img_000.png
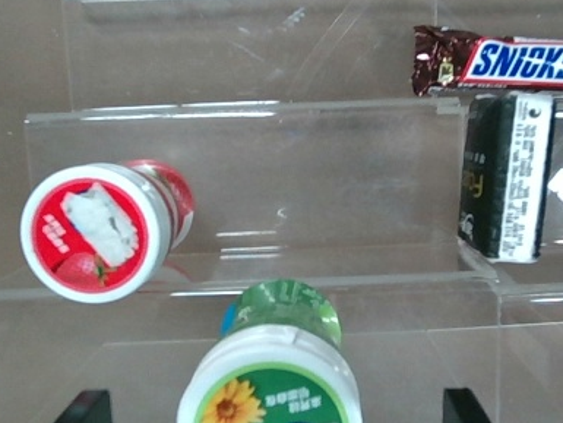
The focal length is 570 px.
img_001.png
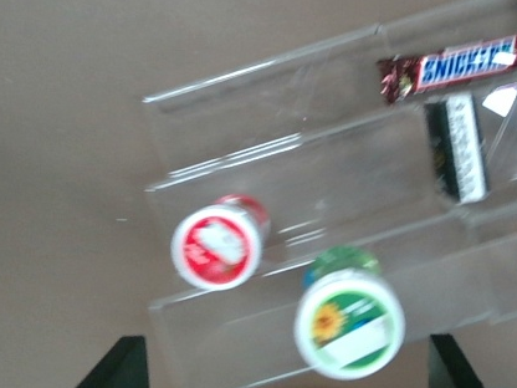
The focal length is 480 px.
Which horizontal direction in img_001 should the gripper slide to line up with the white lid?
Right
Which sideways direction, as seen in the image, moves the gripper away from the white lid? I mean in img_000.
Right
